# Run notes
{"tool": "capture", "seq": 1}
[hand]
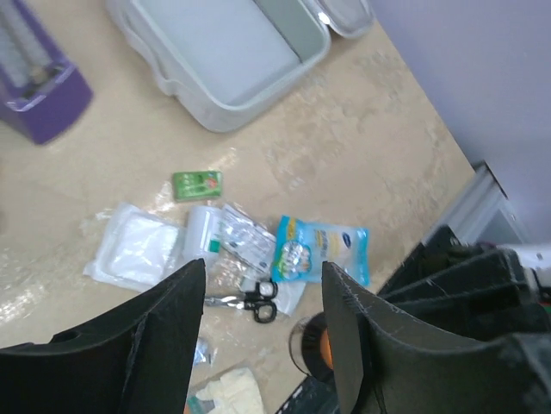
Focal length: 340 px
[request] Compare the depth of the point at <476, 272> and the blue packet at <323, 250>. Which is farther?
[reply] the blue packet at <323, 250>
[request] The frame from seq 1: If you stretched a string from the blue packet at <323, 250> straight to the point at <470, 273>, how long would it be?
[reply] 12.2 in
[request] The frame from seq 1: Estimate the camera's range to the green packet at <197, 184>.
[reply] 17.4 in
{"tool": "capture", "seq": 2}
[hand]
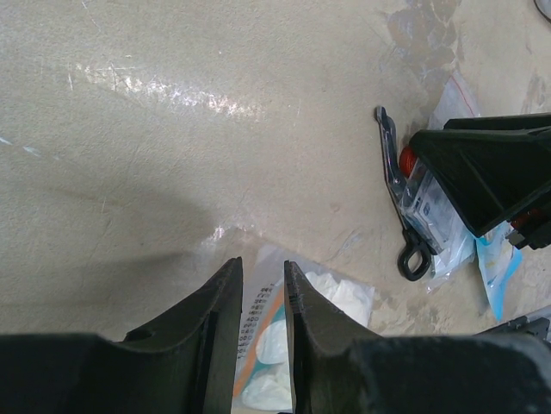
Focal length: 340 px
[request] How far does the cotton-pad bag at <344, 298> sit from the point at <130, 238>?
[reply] 5.6 in
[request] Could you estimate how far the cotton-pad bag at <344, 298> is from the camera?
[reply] 9.0 in
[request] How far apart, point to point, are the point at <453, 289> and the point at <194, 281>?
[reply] 10.8 in
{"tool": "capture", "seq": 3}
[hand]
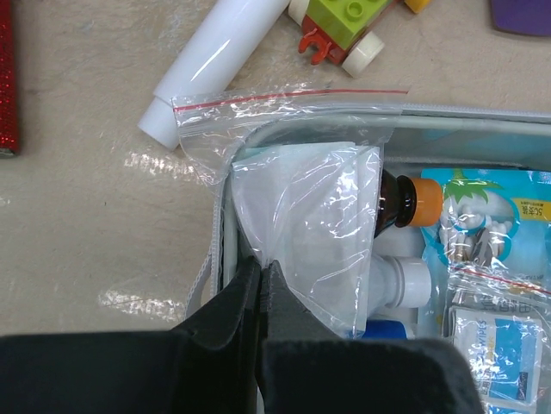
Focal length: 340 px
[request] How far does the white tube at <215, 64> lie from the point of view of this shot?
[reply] 7.3 in
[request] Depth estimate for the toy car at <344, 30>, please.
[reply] 7.1 in
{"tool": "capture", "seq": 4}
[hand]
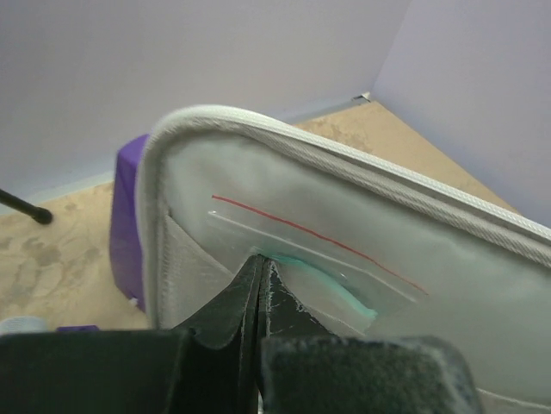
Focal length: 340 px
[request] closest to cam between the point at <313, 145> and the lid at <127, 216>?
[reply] the point at <313, 145>
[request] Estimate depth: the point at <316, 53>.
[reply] 23.9 in
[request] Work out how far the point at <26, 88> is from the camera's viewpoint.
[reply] 14.5 in
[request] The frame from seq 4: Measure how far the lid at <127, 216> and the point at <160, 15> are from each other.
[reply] 10.6 in
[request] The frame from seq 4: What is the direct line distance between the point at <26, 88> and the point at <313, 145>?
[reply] 15.7 in
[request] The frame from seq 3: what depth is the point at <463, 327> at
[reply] 7.5 in
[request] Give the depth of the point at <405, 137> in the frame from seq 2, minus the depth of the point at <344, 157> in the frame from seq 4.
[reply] 5.0 in
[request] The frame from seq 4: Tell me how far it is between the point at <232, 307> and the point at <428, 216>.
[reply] 3.1 in
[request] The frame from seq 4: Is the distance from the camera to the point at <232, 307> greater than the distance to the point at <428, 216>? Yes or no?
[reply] no
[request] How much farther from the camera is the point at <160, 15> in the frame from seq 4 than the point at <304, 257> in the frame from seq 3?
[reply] 10.0 in
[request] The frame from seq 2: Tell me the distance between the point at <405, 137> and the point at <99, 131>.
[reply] 7.9 in
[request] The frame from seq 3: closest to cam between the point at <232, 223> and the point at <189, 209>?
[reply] the point at <232, 223>
